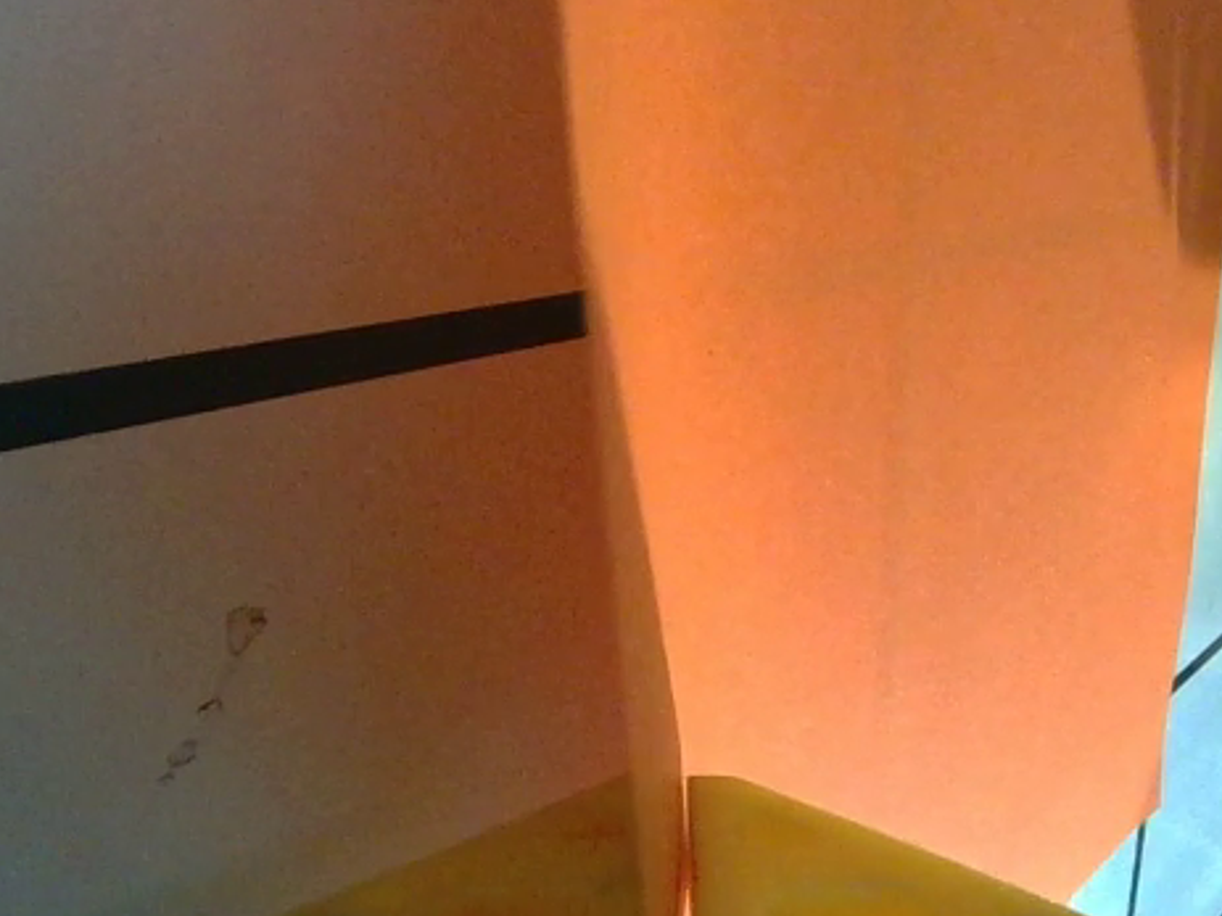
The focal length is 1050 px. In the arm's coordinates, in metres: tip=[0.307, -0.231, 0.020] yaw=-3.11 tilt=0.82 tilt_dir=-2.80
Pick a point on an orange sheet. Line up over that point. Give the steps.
Orange sheet: pixel (909, 56)
Going straight down, the gripper lands at: (594, 774)
Gap right in the picture ≈ 0.045 m
Gap up in the picture ≈ 0.070 m
Picture right, in the arm's axes = (cos(yaw), sin(yaw)) = (cos(-3.11), sin(-3.11)) = (-1.000, -0.032)
Picture up, in the arm's axes = (-sin(yaw), cos(yaw)) = (0.032, -1.000)
Move = gap right * picture right + gap up * picture up = 0.045 * (-1.000, -0.032) + 0.070 * (0.032, -1.000) = (-0.043, -0.071) m
Target = tip + move = (0.307, -0.231) + (-0.043, -0.071) = (0.264, -0.302) m
Length of the move = sqrt((-0.043)^2 + (-0.071)^2) = 0.083 m
Lined up before moving (within 0.02 m)? 0.083 >= 0.02, so no
